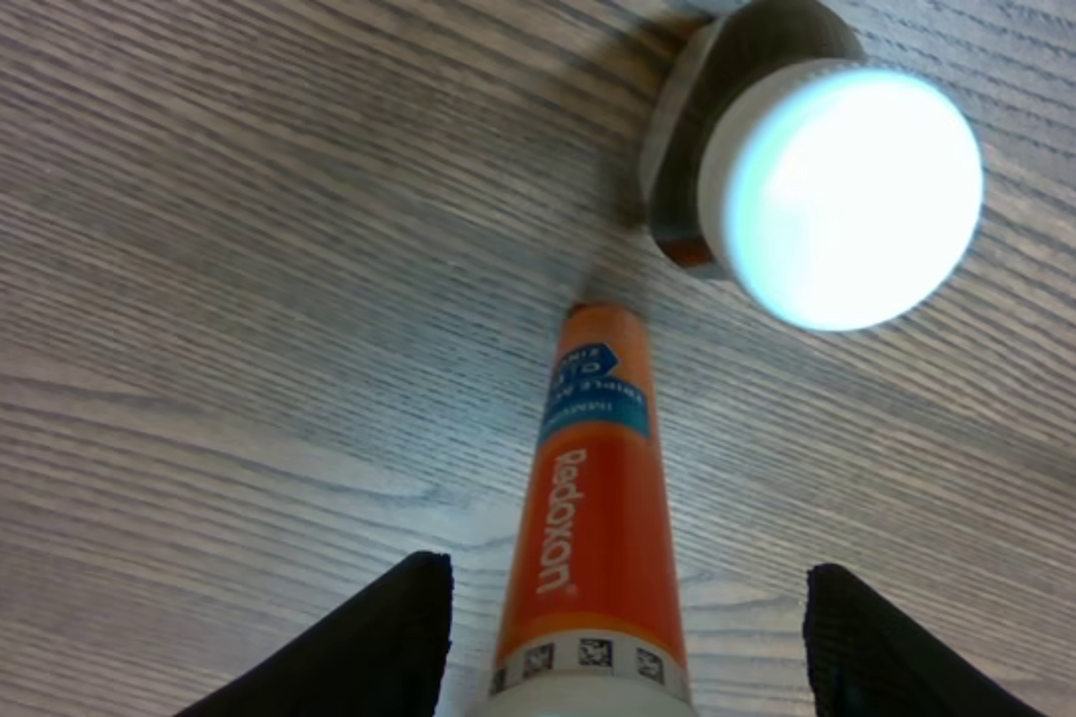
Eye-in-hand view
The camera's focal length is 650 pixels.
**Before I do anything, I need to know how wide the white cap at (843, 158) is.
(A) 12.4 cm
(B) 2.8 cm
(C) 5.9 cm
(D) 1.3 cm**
(B) 2.8 cm

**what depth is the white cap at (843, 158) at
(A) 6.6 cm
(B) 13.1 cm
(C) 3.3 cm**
(A) 6.6 cm

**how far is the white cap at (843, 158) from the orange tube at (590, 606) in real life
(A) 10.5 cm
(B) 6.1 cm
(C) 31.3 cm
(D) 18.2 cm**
(B) 6.1 cm

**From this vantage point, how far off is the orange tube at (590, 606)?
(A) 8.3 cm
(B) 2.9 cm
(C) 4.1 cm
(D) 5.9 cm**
(A) 8.3 cm

